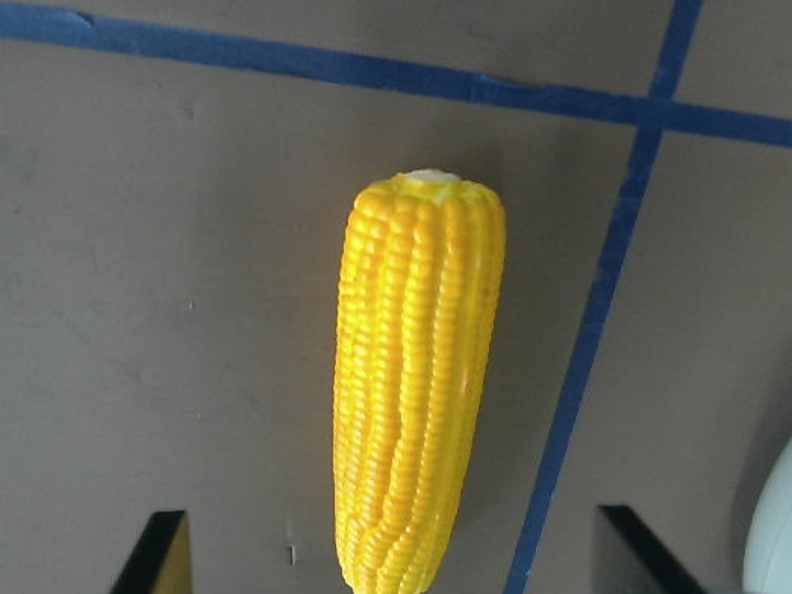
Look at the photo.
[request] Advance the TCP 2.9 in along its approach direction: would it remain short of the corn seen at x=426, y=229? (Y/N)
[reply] N
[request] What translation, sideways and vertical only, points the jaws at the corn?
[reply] 0.6 in to the right; 2.6 in up
